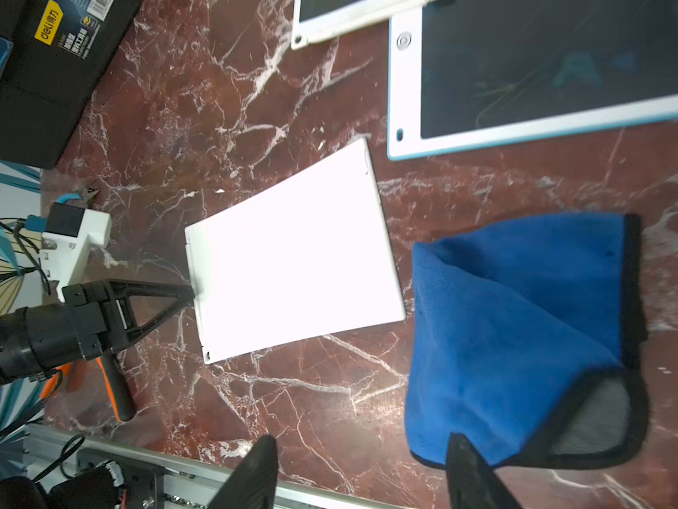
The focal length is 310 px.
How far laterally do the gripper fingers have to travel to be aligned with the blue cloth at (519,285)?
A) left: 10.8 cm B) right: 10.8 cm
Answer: B) right: 10.8 cm
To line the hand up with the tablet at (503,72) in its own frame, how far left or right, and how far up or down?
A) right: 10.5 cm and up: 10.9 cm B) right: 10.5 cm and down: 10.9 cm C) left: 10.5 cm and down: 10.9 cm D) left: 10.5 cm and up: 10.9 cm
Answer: A) right: 10.5 cm and up: 10.9 cm
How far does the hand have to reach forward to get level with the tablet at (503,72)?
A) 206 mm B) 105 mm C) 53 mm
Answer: A) 206 mm
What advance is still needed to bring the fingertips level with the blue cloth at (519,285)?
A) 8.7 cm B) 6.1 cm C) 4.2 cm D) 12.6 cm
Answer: D) 12.6 cm
